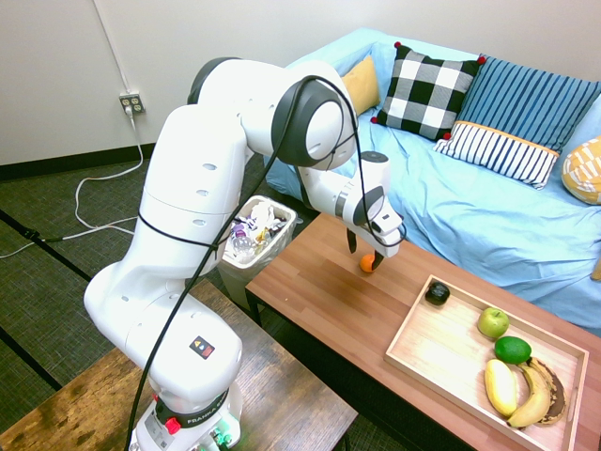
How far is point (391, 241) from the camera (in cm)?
90.9
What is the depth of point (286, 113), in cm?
42.3
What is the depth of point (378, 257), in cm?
99.5
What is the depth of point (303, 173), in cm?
77.2
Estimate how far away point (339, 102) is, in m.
0.45
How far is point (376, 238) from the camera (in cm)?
94.5
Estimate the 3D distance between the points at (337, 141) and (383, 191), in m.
0.38
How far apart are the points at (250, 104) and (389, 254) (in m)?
0.60
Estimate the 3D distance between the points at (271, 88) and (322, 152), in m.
0.10
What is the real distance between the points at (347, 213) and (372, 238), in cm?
18.1
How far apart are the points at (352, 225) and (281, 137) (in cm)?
61.2
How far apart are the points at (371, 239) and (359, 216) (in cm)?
18.1
